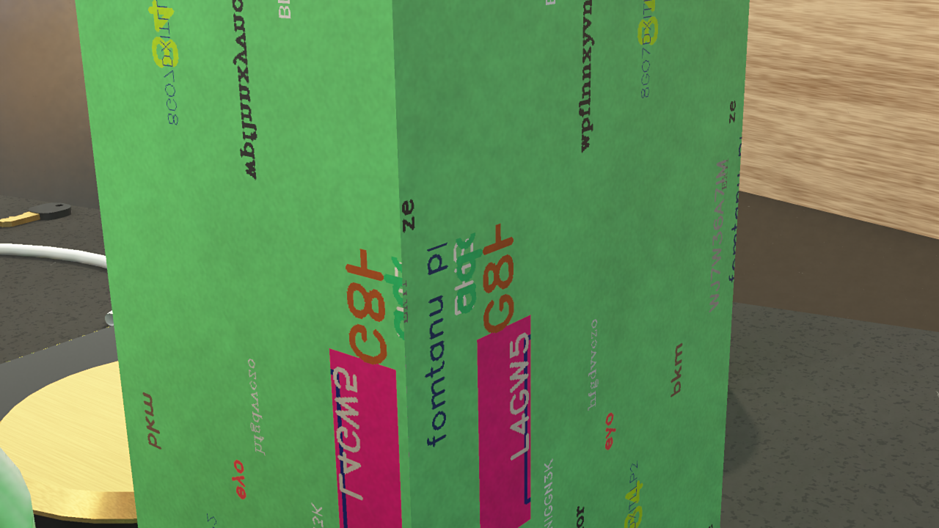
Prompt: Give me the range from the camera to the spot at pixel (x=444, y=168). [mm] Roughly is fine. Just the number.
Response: 146

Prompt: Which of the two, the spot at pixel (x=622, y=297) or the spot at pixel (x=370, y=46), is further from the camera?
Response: spot at pixel (x=622, y=297)

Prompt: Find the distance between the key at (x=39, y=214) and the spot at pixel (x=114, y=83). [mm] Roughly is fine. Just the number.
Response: 429

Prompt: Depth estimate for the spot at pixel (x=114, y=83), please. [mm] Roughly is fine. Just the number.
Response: 173

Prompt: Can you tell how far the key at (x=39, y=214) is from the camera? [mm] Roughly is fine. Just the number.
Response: 571

